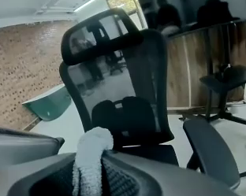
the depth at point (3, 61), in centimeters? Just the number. 168.4
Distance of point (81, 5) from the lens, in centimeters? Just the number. 342.2
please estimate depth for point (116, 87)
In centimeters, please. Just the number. 53.4
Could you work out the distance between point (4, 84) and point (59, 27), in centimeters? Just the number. 267.4
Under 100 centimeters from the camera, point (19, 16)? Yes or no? no
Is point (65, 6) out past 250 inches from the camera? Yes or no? no
